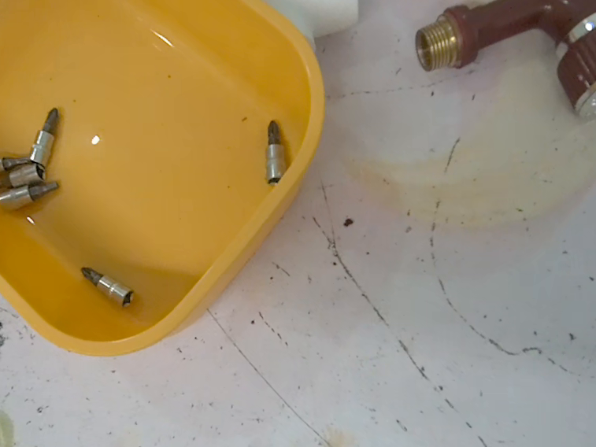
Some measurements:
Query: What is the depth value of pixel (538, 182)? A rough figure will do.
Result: 11 inches
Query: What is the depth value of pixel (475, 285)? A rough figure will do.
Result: 11 inches
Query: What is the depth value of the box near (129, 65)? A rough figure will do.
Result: 12 inches
